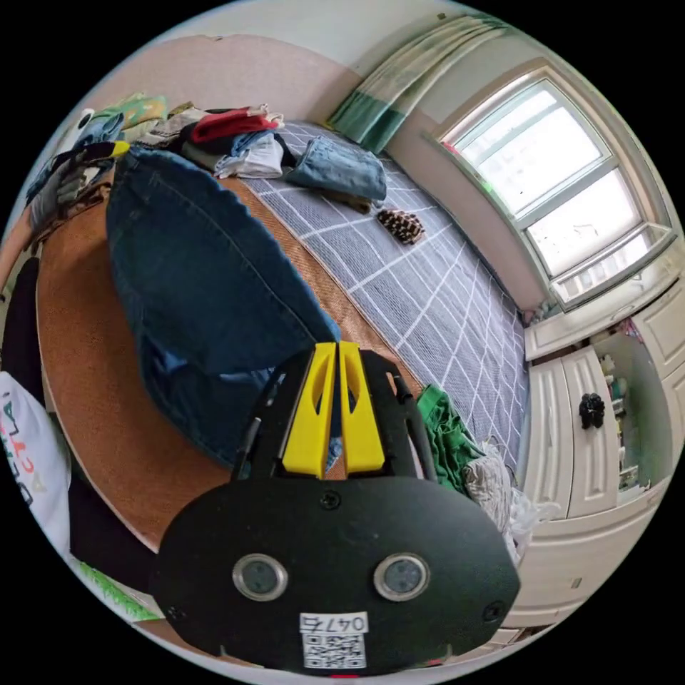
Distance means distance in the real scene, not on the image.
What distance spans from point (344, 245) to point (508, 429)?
1.072 m

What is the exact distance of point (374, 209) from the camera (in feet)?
2.251

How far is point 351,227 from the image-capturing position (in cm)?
56.8

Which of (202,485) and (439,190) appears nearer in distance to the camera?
(202,485)

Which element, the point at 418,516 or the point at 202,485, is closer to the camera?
the point at 418,516

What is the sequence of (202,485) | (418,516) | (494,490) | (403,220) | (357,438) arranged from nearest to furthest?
(418,516) < (357,438) < (202,485) < (494,490) < (403,220)

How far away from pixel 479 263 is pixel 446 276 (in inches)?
31.89

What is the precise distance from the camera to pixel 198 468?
0.220m

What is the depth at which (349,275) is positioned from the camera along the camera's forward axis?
1.640 feet

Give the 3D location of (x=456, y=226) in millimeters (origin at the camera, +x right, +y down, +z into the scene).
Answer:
(884, -966, 1269)

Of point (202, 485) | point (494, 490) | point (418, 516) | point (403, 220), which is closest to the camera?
point (418, 516)

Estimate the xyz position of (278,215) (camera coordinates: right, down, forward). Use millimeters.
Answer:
(-170, -344, 434)

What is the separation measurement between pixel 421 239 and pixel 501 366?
0.773 m

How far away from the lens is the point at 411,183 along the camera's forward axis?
1146mm

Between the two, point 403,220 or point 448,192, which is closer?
point 403,220

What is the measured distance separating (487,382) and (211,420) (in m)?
0.955

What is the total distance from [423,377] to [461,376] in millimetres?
222

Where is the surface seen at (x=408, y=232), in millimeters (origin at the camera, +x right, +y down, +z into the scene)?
(245, -448, 673)

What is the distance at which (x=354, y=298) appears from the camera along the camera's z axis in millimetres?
486

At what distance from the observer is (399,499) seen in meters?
0.044

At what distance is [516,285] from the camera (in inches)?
50.23

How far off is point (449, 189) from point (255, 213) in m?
1.532

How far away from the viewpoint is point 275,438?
0.066 meters
